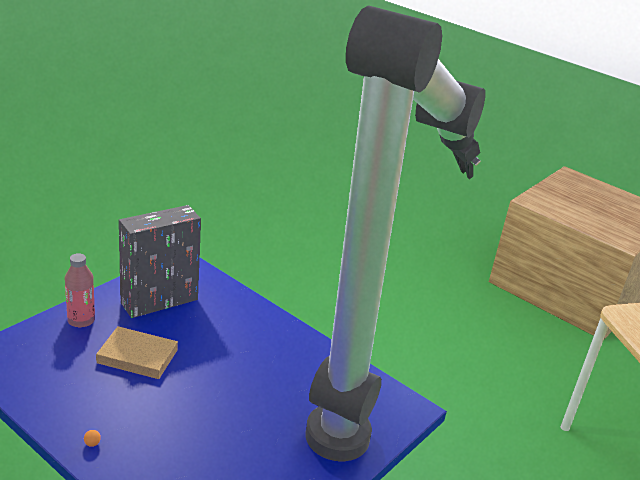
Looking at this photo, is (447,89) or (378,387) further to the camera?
(378,387)

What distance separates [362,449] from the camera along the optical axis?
4.706 feet

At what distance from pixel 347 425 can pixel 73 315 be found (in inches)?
24.22

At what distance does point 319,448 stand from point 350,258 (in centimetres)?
39.6

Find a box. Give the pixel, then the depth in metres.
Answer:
(137, 352), 1.578 metres

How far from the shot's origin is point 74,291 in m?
1.611

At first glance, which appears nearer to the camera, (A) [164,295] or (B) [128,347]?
(B) [128,347]

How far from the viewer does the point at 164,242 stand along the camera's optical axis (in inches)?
64.91

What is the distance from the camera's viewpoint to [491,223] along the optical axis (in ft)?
11.831

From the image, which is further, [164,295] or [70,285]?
[164,295]

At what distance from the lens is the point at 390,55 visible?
101.7 centimetres

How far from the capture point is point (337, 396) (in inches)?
54.07

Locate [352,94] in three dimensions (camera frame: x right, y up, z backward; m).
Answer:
(0.188, 0.843, -4.718)

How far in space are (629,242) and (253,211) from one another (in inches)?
59.25

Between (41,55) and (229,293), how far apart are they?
3415 millimetres

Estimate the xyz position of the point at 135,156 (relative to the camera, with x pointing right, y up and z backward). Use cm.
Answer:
(-85.4, 38.7, -376.8)

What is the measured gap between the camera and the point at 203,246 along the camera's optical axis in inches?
125.67

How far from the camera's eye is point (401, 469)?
91.65 inches
